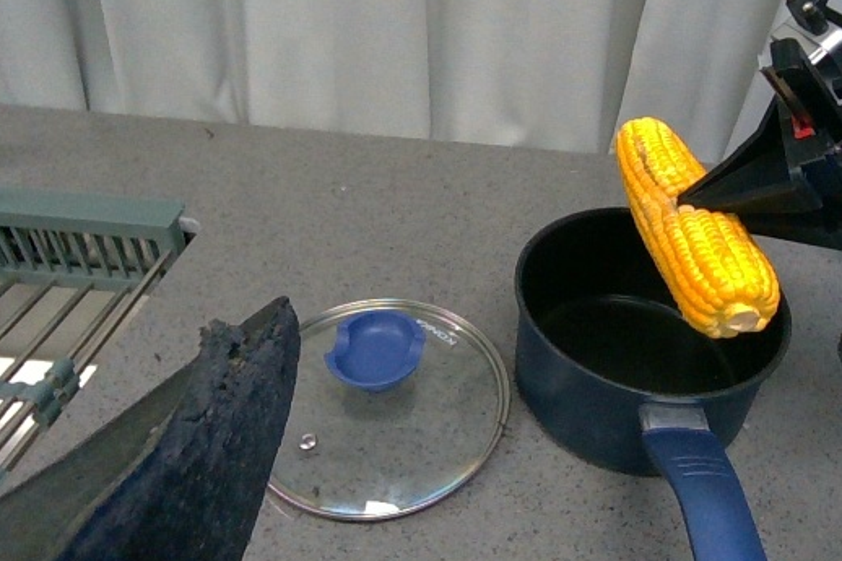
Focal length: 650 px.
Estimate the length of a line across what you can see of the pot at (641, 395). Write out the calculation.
Physical size ≈ 13.9 cm
Opposite edges: (519, 385), (751, 401)
Size in the image = √((751 - 519)² + (401 - 385)²) = 233 px
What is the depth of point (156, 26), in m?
0.665
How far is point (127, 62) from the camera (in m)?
0.690
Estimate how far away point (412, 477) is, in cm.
37.8
